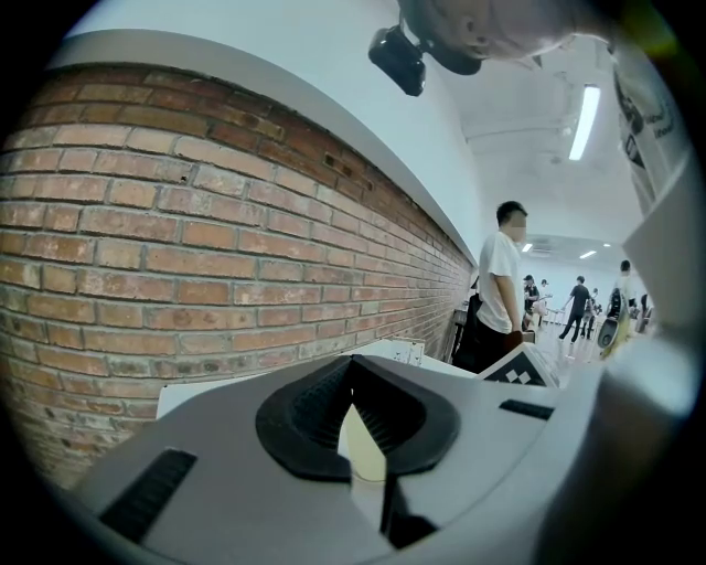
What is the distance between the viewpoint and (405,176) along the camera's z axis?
1.736 feet

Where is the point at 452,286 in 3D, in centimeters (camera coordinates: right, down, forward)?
(105.4, 7.8, 158.7)

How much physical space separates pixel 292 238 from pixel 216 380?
390 mm

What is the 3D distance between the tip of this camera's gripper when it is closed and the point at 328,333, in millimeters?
426

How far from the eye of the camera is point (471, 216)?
1433 millimetres

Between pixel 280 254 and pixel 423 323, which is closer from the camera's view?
pixel 280 254

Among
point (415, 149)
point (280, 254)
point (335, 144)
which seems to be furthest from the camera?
point (415, 149)

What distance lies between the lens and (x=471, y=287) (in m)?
2.434

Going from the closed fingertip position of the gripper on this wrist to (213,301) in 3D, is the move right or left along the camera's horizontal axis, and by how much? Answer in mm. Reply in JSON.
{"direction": "left", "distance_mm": 295}

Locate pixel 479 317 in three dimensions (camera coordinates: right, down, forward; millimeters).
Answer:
(794, 240, 879)

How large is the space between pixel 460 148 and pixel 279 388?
6.269 feet

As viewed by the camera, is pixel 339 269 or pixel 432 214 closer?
pixel 339 269

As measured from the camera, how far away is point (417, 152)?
1.715 ft

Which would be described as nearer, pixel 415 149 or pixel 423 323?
pixel 415 149

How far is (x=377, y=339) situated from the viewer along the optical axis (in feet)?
2.332

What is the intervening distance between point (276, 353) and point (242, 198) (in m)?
0.384

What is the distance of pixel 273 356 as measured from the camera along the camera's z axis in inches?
15.27

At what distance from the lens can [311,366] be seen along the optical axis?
0.301ft

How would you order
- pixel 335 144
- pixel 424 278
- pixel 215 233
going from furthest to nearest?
pixel 424 278, pixel 335 144, pixel 215 233

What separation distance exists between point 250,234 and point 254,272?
0.273ft

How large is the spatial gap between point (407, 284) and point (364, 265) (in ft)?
1.168

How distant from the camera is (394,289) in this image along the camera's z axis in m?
0.751

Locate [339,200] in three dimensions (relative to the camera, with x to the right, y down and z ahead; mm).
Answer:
(-39, -239, 475)

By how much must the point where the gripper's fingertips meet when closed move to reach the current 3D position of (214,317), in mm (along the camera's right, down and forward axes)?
(-297, 27, 177)

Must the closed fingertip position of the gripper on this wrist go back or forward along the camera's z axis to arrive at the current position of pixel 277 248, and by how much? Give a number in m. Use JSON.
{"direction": "forward", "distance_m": 0.261}

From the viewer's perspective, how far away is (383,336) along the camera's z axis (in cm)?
73.9

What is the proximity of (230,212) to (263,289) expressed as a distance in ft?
0.604
